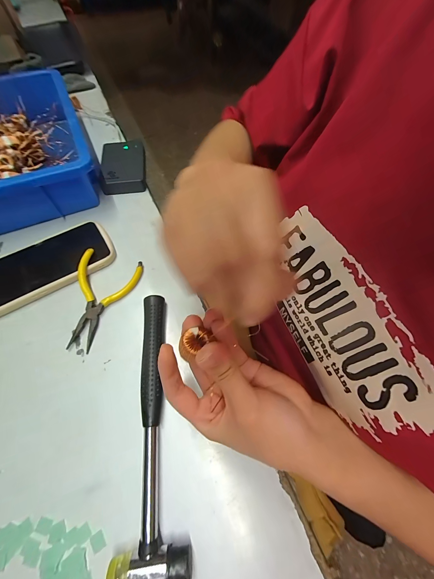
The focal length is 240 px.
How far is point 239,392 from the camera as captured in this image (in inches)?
6.01

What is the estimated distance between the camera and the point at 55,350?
25.9 centimetres

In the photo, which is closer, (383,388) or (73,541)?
(383,388)

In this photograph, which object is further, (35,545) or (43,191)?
(43,191)

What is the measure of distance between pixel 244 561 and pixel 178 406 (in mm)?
144

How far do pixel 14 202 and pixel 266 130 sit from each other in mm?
308

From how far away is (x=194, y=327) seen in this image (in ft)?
0.548

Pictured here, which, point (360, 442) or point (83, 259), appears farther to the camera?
point (83, 259)

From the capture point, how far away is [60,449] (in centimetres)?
22.0

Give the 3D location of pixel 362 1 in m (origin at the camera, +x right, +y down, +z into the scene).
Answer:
(0.092, -0.183, 0.148)

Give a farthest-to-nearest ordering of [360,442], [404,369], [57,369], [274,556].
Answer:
[57,369]
[274,556]
[360,442]
[404,369]

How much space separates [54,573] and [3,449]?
107mm

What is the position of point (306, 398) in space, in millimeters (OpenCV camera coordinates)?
(67, 81, 179)

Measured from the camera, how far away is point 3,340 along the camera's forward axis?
260 millimetres

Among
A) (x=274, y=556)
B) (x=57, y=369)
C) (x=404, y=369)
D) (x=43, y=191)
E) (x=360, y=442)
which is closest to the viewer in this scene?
(x=404, y=369)

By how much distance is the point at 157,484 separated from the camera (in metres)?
0.206

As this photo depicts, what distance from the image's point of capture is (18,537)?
0.191 meters

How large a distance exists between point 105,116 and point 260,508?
0.637 m

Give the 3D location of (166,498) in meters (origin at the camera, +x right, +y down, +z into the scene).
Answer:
(-0.044, 0.178, 0.203)

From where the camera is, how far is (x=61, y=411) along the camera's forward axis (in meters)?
0.234

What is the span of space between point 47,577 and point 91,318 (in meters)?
0.207

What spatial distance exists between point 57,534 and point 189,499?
0.355ft

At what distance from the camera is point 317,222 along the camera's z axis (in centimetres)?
18.0
